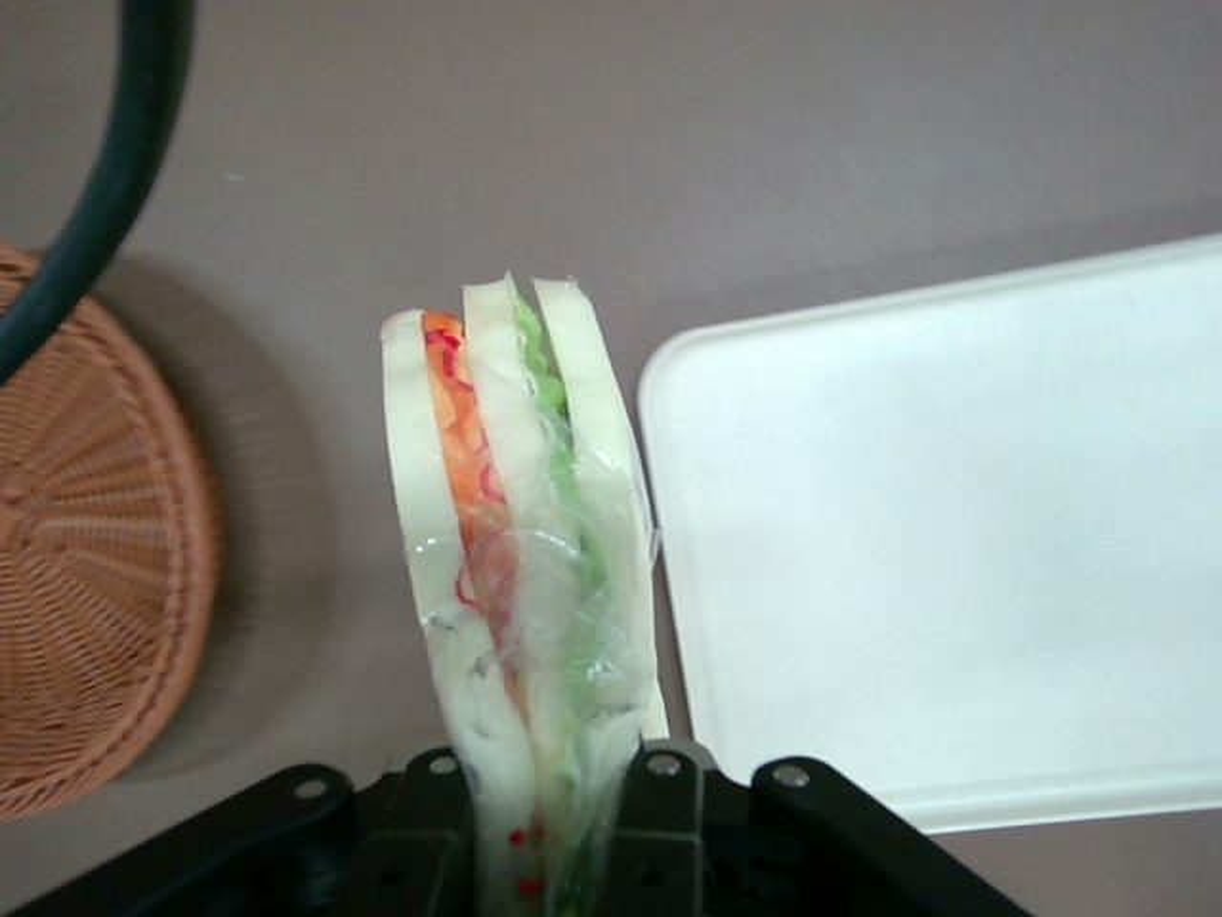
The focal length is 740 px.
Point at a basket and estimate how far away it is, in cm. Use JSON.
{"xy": [88, 574], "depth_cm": 39.0}
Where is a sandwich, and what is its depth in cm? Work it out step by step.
Location: (518, 537)
Endpoints: (420, 620), (650, 574)
Size in pixels = sqrt((650 - 420)**2 + (620 - 574)**2) = 235 px
Actual size ~ 3.9 cm
Depth = focal length * actual size / size in pixels = 740 * 3.9 / 235 = 12.3 cm
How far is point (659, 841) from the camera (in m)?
0.092
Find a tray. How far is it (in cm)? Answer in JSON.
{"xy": [955, 537], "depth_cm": 35.7}
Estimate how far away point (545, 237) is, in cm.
36.2
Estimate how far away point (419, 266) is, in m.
0.370
